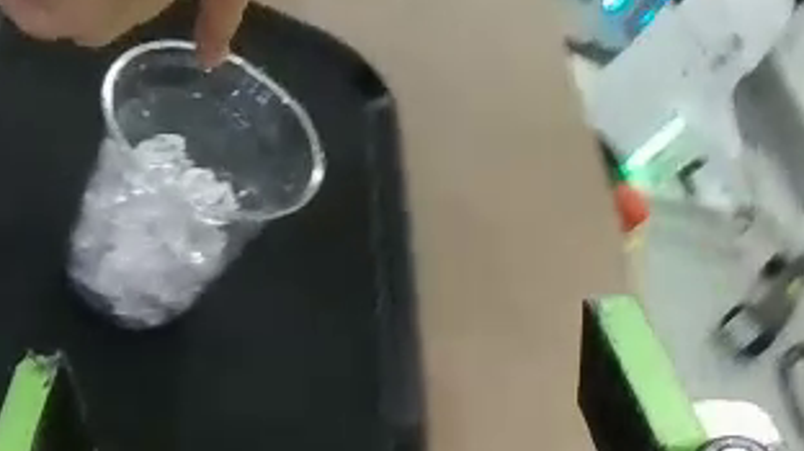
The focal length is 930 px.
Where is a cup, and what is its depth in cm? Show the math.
Pixel: (210, 155)
Edges: (70, 256), (271, 79)
Apparent span = √((271 − 70)² + (256 − 79)²) = 268 px
Actual span ≈ 11.7 cm
Distance = focal length × actual span / apparent span = 930 × 11.7 / 268 = 40.6 cm
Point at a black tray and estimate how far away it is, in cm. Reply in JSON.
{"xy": [271, 405], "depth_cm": 40.9}
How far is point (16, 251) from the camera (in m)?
0.400
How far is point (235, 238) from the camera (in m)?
0.373
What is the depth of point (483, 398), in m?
0.476
